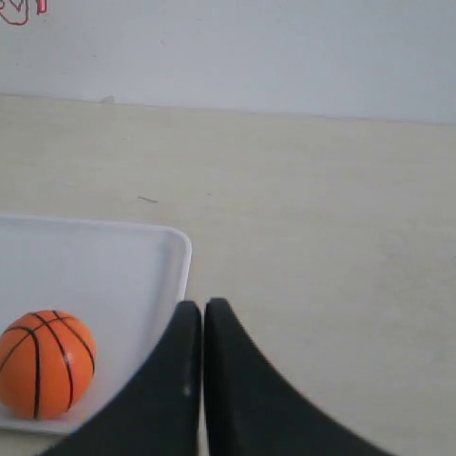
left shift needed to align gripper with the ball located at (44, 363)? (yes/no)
yes
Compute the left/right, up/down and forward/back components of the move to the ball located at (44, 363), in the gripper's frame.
85 millimetres to the left, 97 millimetres down, 111 millimetres forward
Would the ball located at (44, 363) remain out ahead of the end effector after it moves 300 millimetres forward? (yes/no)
no
